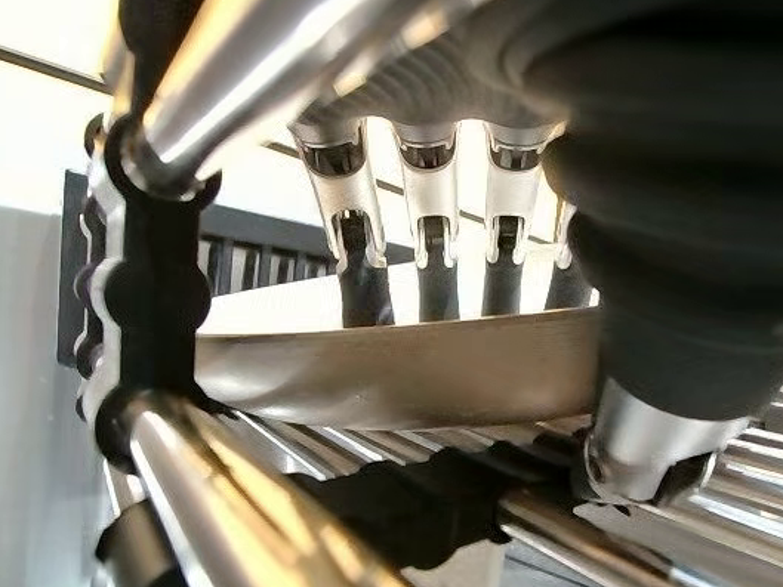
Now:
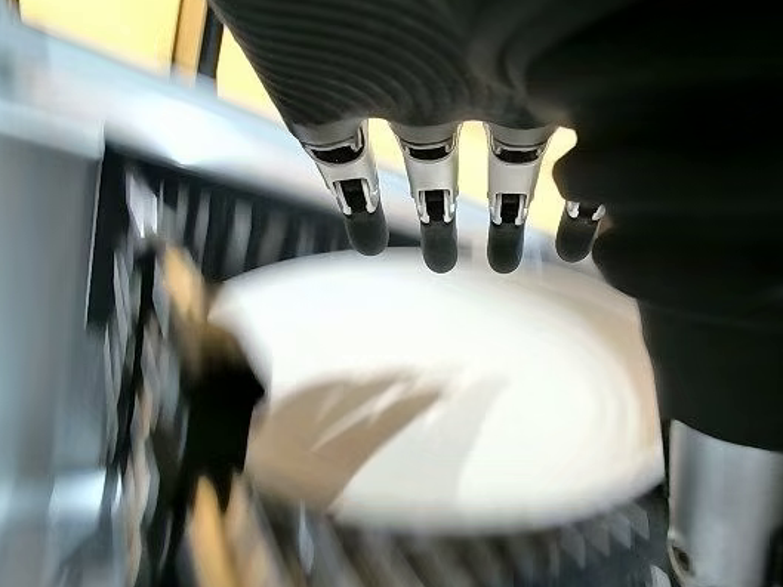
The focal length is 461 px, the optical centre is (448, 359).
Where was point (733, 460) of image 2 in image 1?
on the gripper
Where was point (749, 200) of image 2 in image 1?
on the gripper
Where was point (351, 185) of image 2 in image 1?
moved
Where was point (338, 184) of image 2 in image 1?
moved
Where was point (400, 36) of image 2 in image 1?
on the gripper
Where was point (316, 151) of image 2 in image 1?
on the gripper
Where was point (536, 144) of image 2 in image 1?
on the gripper
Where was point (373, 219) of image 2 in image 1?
moved
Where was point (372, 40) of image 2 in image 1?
on the gripper
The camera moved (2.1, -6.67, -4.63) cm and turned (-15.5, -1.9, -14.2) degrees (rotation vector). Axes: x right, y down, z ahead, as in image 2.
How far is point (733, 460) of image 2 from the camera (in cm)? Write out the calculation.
Same point in image 1: it moves with the camera, so can't triangulate
Estimated depth ≈ 6.6 cm
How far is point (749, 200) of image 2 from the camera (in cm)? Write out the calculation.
Same point in image 1: it moves with the camera, so can't triangulate
Estimated depth ≈ 4.9 cm
